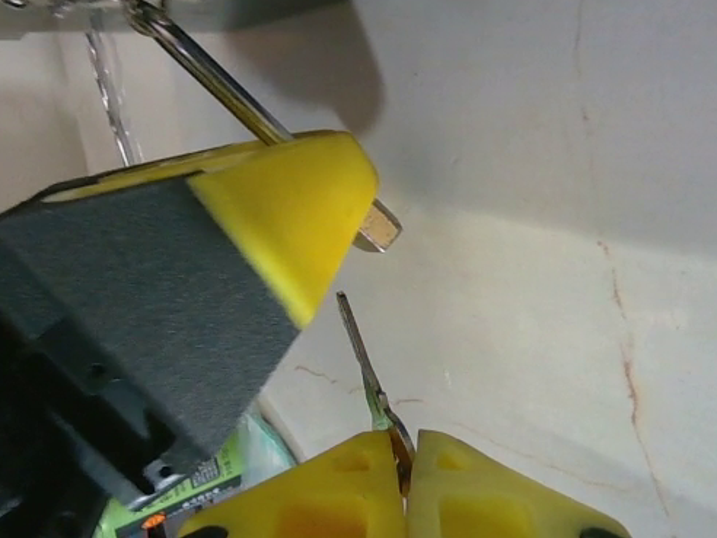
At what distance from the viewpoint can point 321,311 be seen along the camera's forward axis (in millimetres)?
223

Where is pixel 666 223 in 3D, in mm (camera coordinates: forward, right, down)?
(94, 53, -8)

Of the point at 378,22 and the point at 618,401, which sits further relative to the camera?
the point at 378,22

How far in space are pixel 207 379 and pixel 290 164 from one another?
4.4 centimetres

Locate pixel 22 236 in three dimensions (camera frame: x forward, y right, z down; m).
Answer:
(0.092, -0.053, -0.005)

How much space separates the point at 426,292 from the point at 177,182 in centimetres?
8.1

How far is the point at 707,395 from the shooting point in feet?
0.311

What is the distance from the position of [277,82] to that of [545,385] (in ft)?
0.468

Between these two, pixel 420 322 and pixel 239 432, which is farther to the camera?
pixel 239 432

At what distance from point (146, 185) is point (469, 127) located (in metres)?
0.071

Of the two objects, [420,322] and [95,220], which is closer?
[95,220]

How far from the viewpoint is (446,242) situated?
0.146 m

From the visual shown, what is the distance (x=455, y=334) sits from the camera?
0.153 m

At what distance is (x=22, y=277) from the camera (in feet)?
0.311

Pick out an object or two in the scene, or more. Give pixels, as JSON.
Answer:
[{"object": "key", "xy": [362, 347]}]

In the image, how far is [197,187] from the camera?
0.327ft

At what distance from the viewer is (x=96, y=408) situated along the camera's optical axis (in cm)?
11.4

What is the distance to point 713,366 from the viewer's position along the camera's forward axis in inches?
3.64
